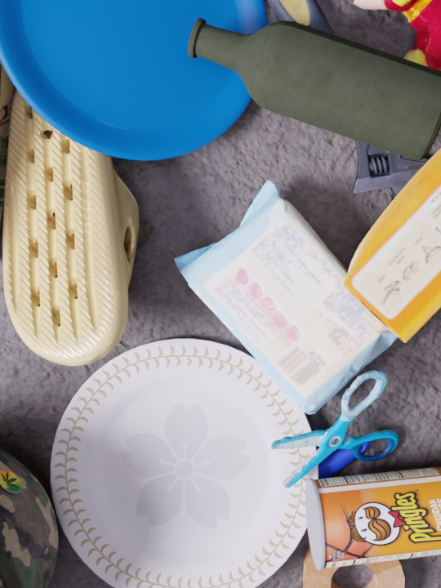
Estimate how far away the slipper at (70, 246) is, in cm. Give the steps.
Opposite edges: (16, 96), (87, 364)
Actual span parallel to the image plane ≈ 23.6 cm
Span in pixels = √((87 − 16)² + (364 − 96)²) = 277 px
Focal length ≈ 750 px
Distance = focal length × actual span ÷ span in pixels = 750 × 23.6 ÷ 277 = 63.9 cm
